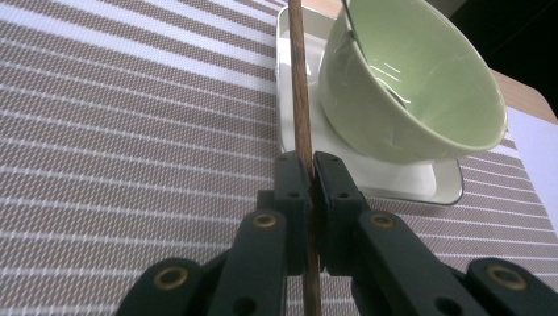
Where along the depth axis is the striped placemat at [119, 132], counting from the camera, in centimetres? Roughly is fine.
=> approx. 14 cm
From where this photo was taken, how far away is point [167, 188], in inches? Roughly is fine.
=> approx. 5 in
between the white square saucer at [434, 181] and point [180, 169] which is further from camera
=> the white square saucer at [434, 181]
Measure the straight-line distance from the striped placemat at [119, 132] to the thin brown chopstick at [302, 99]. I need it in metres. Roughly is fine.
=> approx. 0.09 m
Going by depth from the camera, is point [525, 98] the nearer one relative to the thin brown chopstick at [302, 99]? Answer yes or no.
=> no
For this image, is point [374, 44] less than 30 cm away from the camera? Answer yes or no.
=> yes
